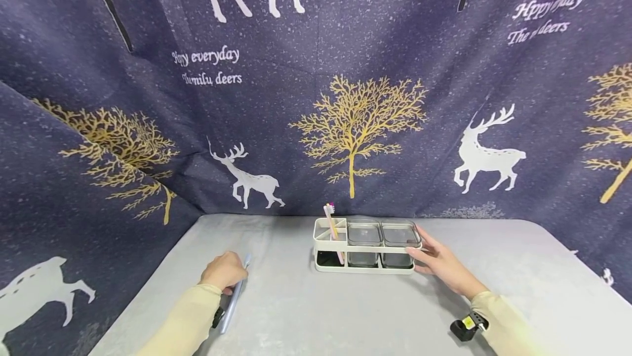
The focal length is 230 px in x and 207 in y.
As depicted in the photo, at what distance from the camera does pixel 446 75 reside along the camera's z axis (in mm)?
443

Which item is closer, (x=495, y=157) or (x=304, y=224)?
(x=495, y=157)

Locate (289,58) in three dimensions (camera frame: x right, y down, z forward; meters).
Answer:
(-0.046, -0.219, 0.381)

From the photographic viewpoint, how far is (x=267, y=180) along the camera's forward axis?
59.1cm

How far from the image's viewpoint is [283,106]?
1.435 ft

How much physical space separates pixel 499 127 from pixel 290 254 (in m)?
0.58

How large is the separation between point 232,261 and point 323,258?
208 millimetres

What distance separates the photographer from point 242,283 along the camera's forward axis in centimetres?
51.5

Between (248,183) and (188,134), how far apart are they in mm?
191

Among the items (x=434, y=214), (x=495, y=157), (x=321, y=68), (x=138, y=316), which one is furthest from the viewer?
(x=434, y=214)

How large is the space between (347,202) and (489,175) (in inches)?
14.39

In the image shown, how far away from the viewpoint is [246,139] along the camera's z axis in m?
0.50

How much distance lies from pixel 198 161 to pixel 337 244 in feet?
1.39

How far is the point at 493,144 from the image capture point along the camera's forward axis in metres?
0.53

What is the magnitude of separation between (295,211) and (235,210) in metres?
0.18

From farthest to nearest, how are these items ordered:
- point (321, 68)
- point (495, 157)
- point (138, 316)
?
point (495, 157) → point (138, 316) → point (321, 68)

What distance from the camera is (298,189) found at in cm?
59.8

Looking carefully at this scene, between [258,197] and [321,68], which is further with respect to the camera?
[258,197]

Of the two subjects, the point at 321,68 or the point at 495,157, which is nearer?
the point at 321,68

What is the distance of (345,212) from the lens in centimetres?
69.2

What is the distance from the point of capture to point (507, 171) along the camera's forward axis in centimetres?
57.2

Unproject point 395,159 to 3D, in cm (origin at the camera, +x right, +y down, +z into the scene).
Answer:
(18.5, -5.1, 54.6)

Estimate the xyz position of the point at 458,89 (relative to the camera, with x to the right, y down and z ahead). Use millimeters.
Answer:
(266, -188, 437)
